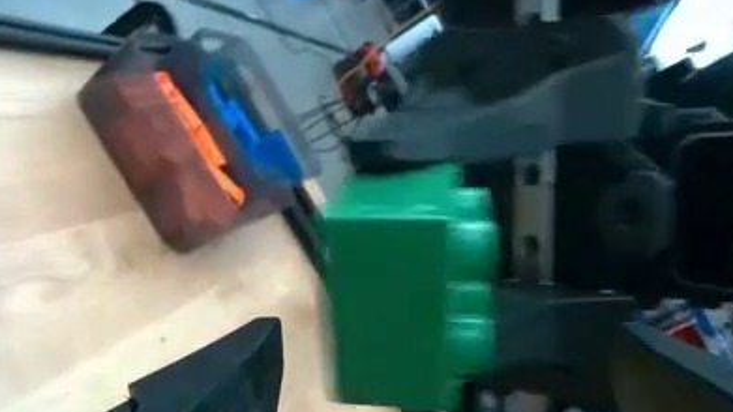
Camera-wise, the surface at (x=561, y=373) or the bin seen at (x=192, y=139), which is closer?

the surface at (x=561, y=373)

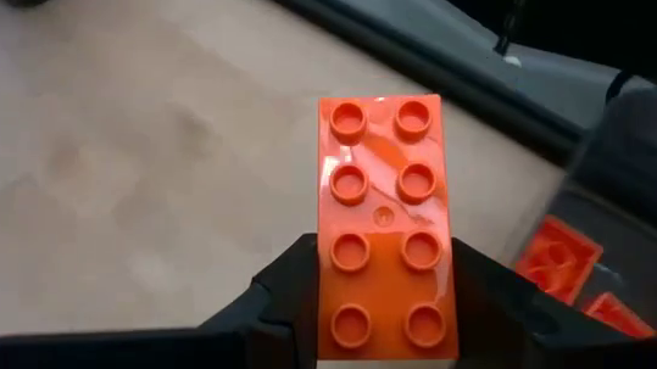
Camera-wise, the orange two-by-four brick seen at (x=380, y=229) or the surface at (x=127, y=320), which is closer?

the orange two-by-four brick seen at (x=380, y=229)

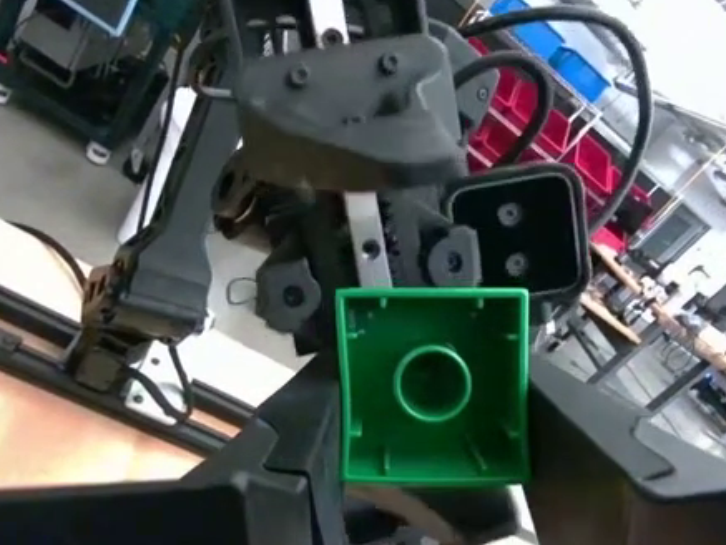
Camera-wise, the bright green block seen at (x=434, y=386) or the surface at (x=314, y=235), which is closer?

the bright green block seen at (x=434, y=386)

